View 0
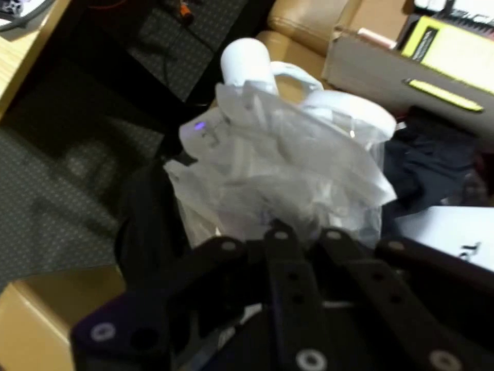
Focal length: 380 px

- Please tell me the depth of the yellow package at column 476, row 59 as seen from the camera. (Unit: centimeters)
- 62.2 centimetres.
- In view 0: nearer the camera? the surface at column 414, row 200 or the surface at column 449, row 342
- The surface at column 449, row 342.
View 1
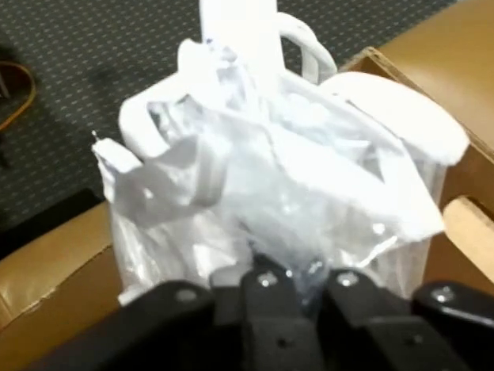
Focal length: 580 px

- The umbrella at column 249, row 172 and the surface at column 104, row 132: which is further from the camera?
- The surface at column 104, row 132.
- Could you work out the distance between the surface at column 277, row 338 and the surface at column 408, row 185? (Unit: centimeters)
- 7.0 centimetres.
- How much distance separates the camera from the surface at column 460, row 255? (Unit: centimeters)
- 40.0 centimetres.
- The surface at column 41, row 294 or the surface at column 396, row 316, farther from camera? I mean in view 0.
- The surface at column 41, row 294.
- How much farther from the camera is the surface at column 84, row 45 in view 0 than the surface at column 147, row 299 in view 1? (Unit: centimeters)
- 51.9 centimetres.
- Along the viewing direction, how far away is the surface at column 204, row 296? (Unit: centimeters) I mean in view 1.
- 12.2 centimetres.
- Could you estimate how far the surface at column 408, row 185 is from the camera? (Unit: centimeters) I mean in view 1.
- 15.5 centimetres.
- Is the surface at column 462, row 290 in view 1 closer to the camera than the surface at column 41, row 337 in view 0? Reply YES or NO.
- YES.
